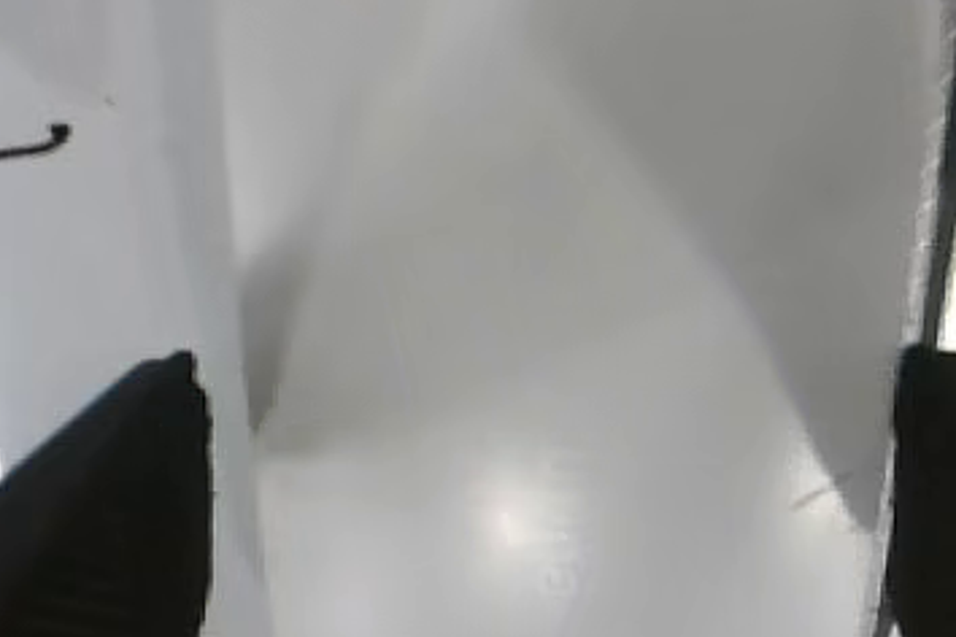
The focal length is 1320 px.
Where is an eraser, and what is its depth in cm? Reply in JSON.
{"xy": [579, 263], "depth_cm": 12.4}
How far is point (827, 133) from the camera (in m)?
0.117
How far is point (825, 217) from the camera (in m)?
0.120
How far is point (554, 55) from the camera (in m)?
0.116
